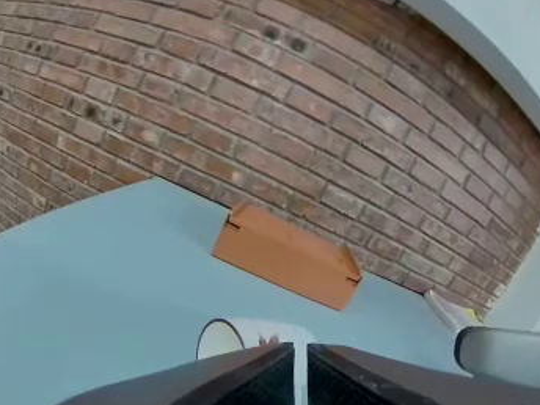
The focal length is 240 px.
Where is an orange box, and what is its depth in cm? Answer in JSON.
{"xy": [288, 258], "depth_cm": 36.6}
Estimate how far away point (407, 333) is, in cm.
43.4
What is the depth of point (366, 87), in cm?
51.0
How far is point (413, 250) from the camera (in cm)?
65.7
